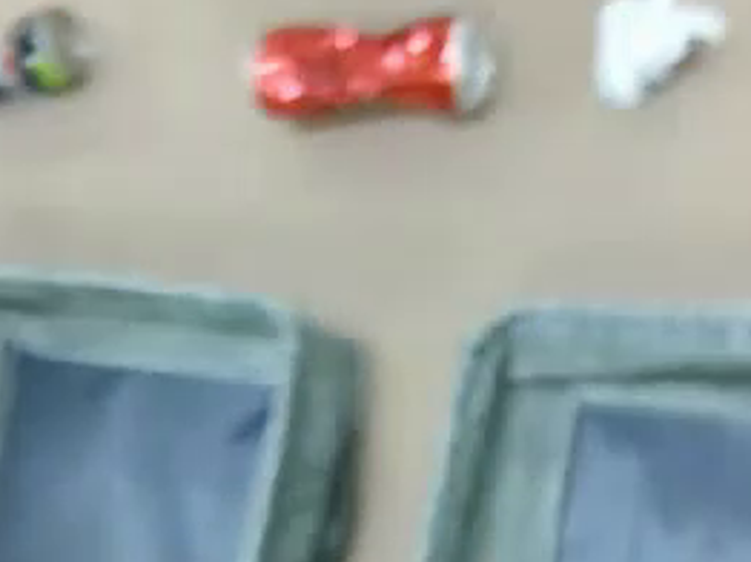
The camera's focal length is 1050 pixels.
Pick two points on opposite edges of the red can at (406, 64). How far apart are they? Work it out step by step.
True size ≈ 13.3 cm
Edges: (250, 68), (494, 63)
Size in the image = √((494 - 250)² + (68 - 63)²) = 244 px
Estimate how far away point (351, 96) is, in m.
0.540
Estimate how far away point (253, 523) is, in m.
0.469
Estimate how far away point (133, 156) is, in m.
0.655
